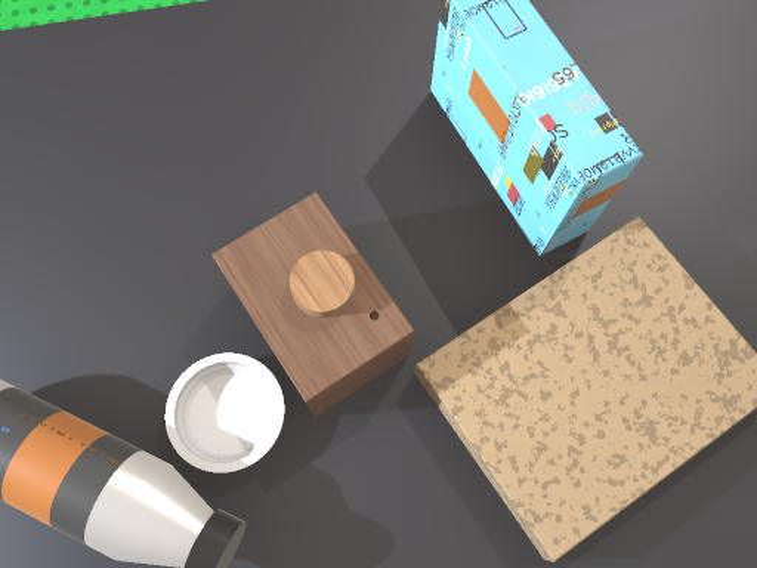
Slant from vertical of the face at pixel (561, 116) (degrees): 90
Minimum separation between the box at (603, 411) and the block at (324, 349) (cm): 0.9
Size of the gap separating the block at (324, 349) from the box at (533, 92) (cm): 8.8
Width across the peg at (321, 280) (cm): 2.9
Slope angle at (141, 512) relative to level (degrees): 19
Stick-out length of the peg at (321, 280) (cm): 1.0
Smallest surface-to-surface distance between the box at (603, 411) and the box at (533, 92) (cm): 1.1
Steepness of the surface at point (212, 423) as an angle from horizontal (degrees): 0
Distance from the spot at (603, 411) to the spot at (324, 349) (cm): 13.4
